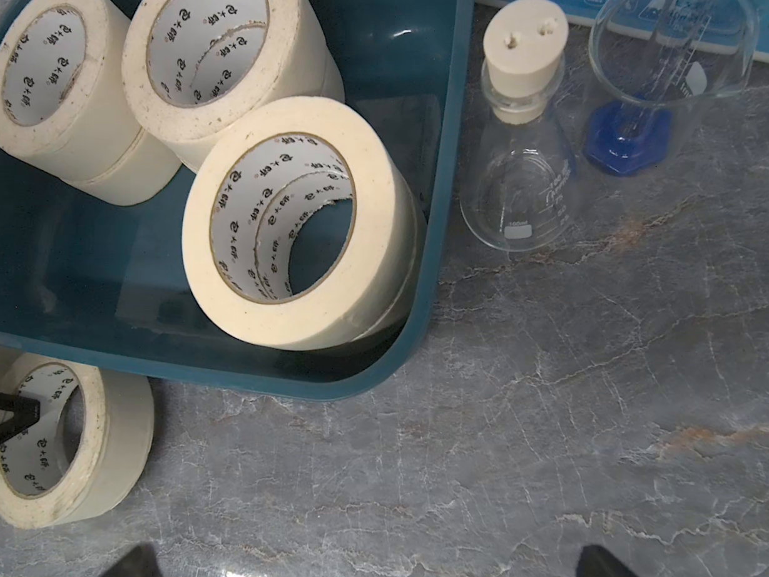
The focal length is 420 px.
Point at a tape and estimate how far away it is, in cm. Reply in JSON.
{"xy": [302, 156], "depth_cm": 22.8}
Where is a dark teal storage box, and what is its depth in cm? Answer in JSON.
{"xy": [60, 279], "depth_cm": 35.3}
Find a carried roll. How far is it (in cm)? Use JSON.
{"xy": [52, 492], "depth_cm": 26.5}
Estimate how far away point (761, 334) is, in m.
0.201
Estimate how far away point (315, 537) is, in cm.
25.5
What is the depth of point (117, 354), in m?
0.230
